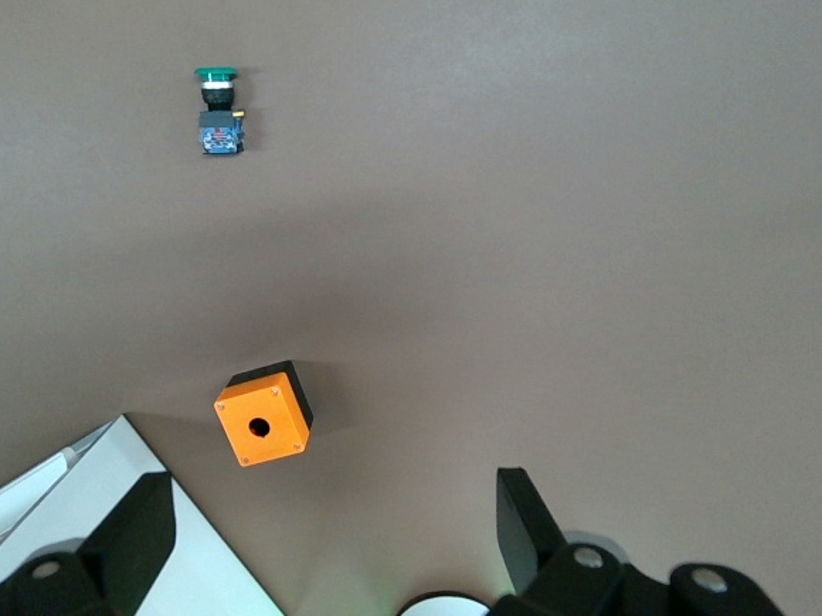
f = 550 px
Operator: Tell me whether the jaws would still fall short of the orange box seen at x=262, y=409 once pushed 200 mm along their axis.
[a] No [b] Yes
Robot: [b] Yes
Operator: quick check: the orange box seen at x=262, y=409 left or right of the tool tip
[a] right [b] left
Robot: [b] left
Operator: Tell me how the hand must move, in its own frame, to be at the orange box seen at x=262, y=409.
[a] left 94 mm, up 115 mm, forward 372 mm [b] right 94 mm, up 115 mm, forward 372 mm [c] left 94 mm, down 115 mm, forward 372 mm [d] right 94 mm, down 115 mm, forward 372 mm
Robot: [c] left 94 mm, down 115 mm, forward 372 mm
